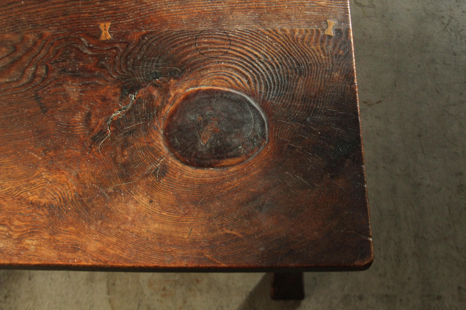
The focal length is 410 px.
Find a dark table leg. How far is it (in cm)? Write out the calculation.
Position in the image: (287, 286)
Edge pixels: (271, 285), (304, 286)
Size in the image = √((304 - 271)² + (286 - 285)²) = 33 px
Actual size ≈ 7.4 cm
Depth = focal length × actual size / size in the image = 410 × 7.4 / 33 = 91.9 cm
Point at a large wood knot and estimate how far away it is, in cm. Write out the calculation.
Position in the image: (215, 128)
Edge pixels: (165, 127), (266, 128)
Size in the image = √((266 - 165)² + (128 - 127)²) = 101 px
Actual size ≈ 16.1 cm
Depth = focal length × actual size / size in the image = 410 × 16.1 / 101 = 65.4 cm
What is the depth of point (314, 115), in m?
0.646
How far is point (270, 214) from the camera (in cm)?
61.3
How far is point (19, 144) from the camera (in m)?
0.650
